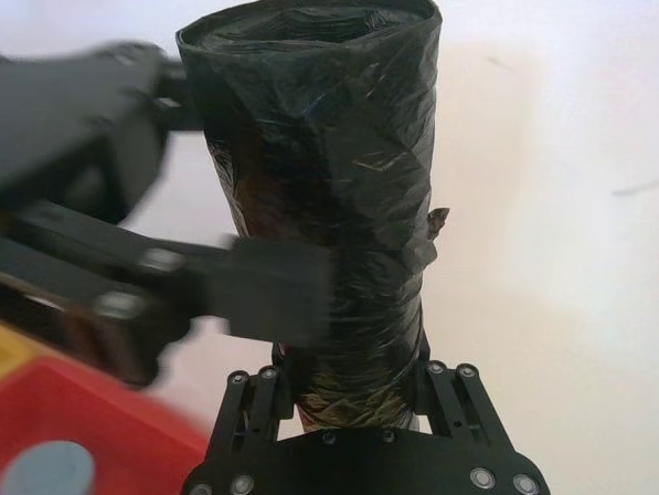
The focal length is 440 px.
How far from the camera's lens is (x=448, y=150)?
209mm

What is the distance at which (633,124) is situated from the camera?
0.177 metres

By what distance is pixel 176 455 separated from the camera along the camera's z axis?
337 millimetres

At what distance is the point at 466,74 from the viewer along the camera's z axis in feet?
0.631

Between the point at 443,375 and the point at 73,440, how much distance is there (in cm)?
36.0

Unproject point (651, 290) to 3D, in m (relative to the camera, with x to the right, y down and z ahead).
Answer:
(0.150, 0.020, 0.199)

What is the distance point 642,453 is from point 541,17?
0.225m

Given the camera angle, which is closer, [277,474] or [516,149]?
[277,474]

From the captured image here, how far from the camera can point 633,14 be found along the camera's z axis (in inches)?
6.42

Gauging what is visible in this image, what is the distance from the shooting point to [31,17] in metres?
0.265

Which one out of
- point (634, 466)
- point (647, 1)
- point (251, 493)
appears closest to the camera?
point (251, 493)

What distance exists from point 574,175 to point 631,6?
0.219 feet

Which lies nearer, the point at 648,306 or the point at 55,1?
the point at 648,306

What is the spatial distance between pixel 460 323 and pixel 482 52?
0.453 ft

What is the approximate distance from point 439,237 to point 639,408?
0.444 feet

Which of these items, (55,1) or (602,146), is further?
(55,1)

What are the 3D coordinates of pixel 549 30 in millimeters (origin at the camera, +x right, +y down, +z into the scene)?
(90, -89, 174)

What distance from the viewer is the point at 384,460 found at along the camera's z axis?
10.3cm

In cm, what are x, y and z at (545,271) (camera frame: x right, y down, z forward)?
(10.8, 1.2, 21.5)

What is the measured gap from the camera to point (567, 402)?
0.770 ft

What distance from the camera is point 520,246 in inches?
8.44

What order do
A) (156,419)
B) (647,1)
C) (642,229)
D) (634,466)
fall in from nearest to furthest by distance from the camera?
(647,1)
(642,229)
(634,466)
(156,419)

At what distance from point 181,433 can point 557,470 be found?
0.852 ft
